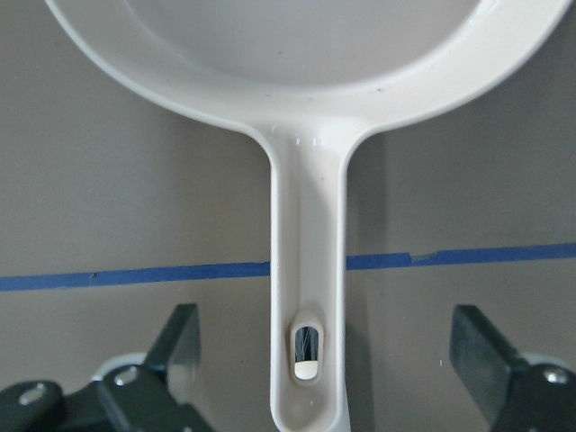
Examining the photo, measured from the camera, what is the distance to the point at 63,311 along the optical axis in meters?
0.249

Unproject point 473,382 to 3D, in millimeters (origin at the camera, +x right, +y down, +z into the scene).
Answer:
(54, 50, 123)

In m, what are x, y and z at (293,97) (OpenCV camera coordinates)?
(0.001, -0.060, 0.214)

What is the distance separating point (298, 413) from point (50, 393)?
12.9cm

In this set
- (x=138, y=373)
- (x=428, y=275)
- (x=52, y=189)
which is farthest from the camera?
(x=428, y=275)

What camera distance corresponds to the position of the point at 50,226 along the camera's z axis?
0.234m

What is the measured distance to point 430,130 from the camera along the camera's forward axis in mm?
226

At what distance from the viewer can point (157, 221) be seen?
23.5 centimetres

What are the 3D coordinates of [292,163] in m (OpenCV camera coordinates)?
(0.000, -0.025, 0.200)

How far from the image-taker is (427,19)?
8.25 inches

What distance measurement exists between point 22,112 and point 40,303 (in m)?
0.111

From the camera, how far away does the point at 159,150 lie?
22.4cm

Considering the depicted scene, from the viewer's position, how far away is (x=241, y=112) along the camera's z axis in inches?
8.13

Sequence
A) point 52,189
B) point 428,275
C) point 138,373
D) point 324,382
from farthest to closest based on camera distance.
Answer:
point 428,275 > point 52,189 > point 324,382 > point 138,373

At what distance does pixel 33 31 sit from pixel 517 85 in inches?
9.85

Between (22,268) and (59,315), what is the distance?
3.5 cm

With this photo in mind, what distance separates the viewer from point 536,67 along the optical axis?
8.59 inches

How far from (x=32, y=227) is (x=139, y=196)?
0.208 ft

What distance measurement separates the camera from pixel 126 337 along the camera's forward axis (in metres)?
0.255

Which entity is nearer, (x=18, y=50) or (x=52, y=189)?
(x=18, y=50)

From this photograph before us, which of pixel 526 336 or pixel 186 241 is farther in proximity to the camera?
pixel 526 336

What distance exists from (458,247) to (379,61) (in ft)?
0.381

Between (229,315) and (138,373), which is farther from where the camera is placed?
(229,315)
